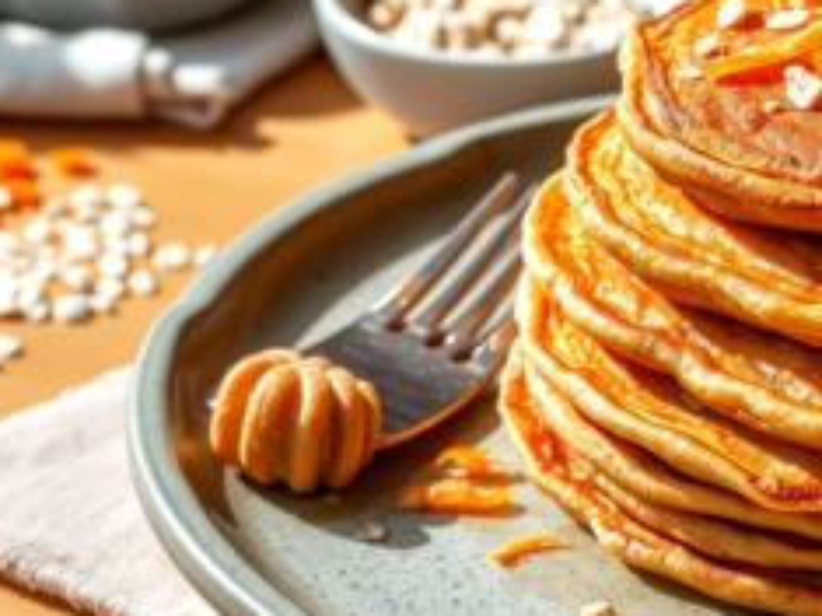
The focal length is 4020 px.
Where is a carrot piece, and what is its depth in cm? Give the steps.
Location: (456, 498)
Opposite edges: (397, 498), (508, 498)
Apparent size = 508 − 397 = 111 px
Real size ≈ 2.1 cm
Distance from the camera = focal length × real size / apparent size = 4020 × 2.1 / 111 = 76.1 cm
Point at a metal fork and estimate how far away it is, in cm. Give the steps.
Location: (442, 320)
Opposite edges: (383, 446), (533, 187)
Apparent size = √((533 − 383)² + (446 − 187)²) = 299 px
Real size ≈ 5.9 cm
Distance from the camera = focal length × real size / apparent size = 4020 × 5.9 / 299 = 79.3 cm
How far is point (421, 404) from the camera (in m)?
0.77
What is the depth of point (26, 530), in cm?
74.8
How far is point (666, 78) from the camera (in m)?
0.71
